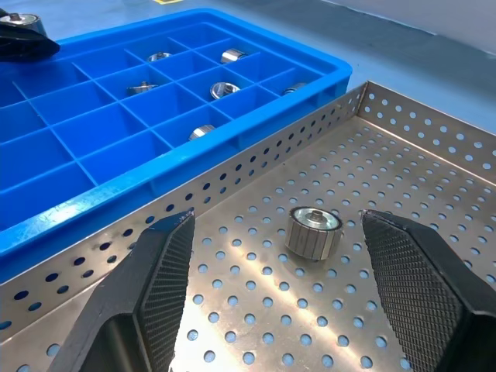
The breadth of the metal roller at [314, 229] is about 1.4 in.
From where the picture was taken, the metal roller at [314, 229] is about 7.9 in away.
